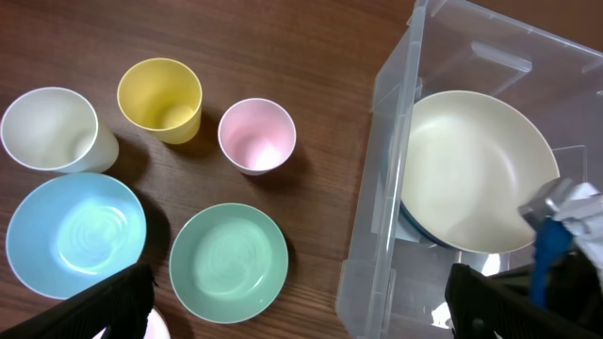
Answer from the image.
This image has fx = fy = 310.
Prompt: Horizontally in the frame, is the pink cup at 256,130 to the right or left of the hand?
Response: left

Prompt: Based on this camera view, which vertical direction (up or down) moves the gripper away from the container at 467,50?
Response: down

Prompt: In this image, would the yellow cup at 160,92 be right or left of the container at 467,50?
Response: left

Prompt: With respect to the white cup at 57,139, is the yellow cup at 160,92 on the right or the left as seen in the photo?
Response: right

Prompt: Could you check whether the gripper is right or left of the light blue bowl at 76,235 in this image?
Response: right

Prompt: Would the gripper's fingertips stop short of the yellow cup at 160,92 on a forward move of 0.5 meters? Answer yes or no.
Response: no

